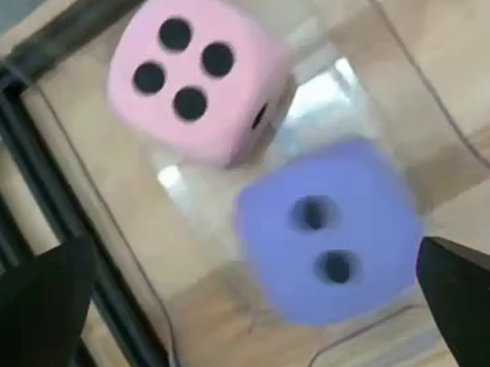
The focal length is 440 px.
Any idea how wide the purple die seen at column 328, row 233 is? Use centimeters. Answer: Roughly 8.5 cm.
What's the z-distance of the purple die seen at column 328, row 233 from the camera? Use centimeters. Answer: Roughly 20.6 cm.
What's the depth of the pink die seen at column 198, row 57 in this frame? Use centimeters. Answer: Roughly 21.5 cm.
